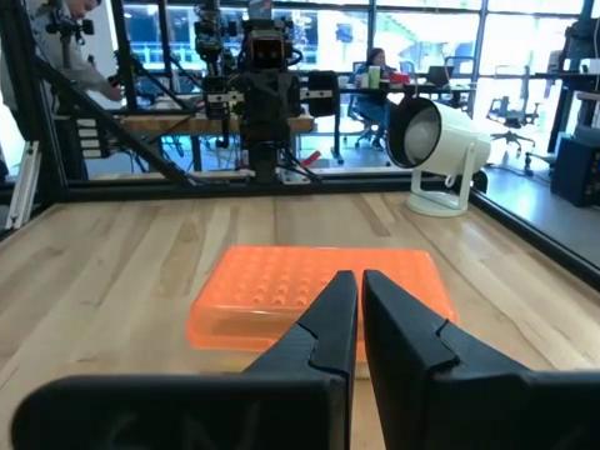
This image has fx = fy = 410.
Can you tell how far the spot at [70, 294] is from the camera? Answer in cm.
45.0 cm
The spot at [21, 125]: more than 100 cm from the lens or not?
No
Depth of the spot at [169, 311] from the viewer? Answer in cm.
41.5 cm
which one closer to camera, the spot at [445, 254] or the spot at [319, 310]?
The spot at [319, 310]
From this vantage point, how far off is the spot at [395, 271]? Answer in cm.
38.9 cm
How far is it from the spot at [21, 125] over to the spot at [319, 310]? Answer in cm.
77.0 cm
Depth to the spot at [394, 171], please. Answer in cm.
83.2 cm
